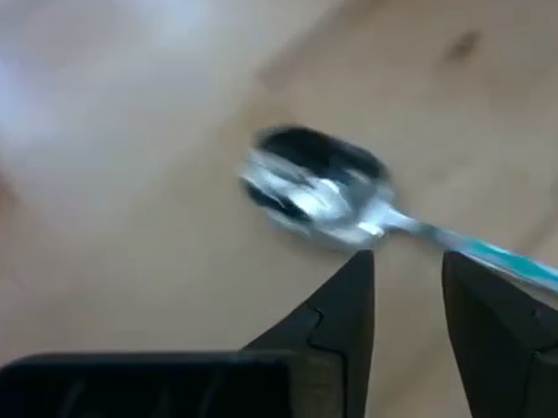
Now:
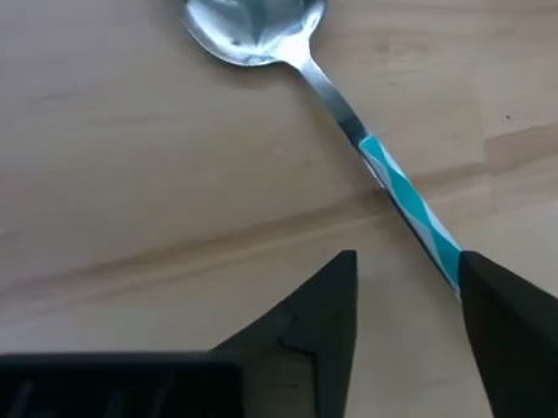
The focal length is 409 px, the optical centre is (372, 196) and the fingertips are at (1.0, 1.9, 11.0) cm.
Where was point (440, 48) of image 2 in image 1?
[477, 156]
